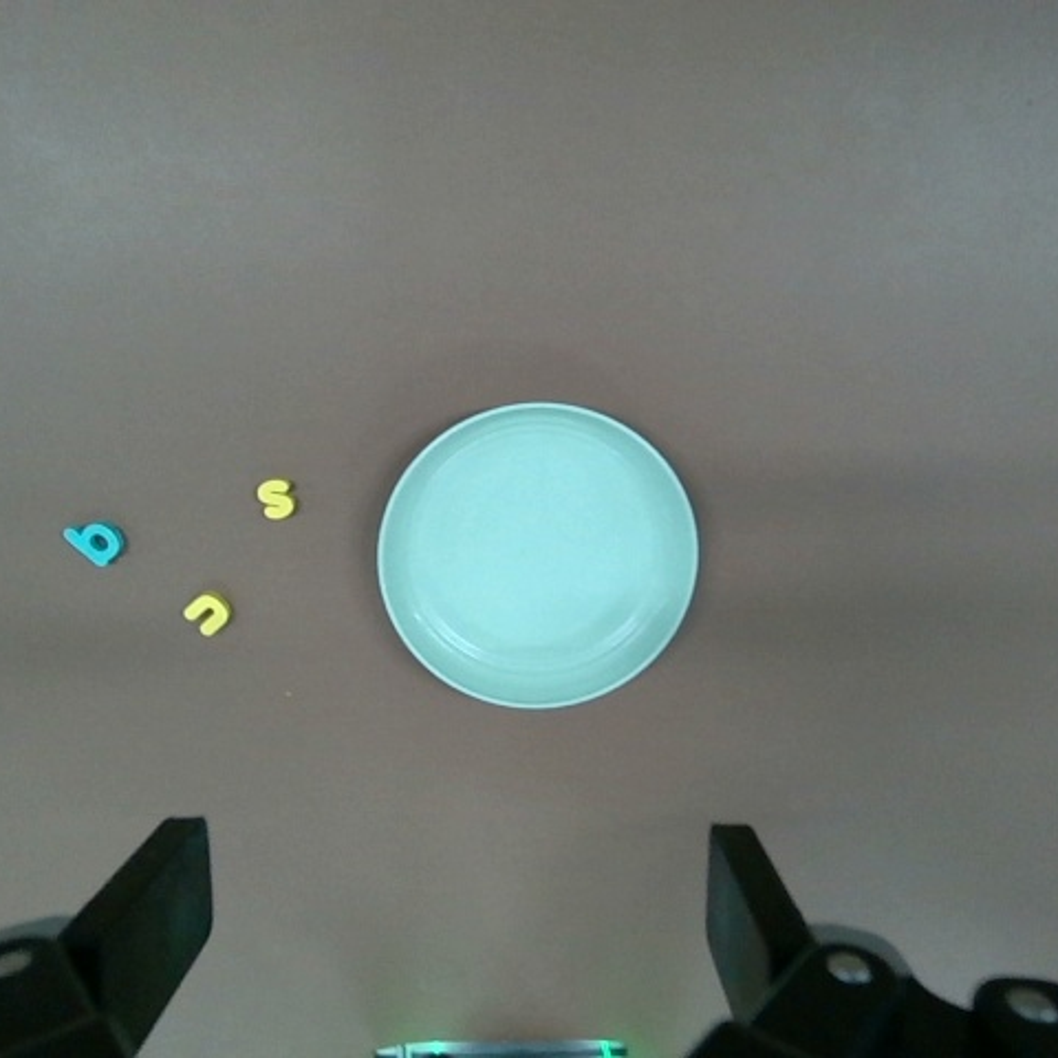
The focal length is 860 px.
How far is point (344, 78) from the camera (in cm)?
47.4
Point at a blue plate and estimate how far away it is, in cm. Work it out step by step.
Position in the image: (541, 538)
Endpoints: (380, 556), (697, 556)
Size in the image = 697 − 380 = 317 px
Real size ≈ 19.8 cm
Distance from the camera = focal length × real size / size in the image = 860 × 19.8 / 317 = 53.7 cm
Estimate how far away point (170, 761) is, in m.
0.586
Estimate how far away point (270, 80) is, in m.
0.473
